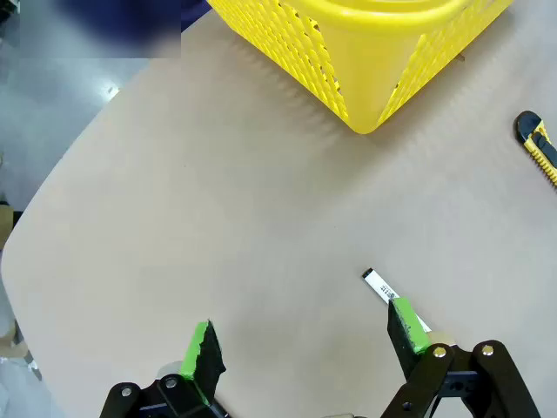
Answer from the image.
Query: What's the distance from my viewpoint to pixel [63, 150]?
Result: ~146.5 cm
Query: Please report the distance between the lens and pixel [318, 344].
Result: ~23.3 cm
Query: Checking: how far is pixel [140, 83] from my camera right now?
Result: ~30.6 cm
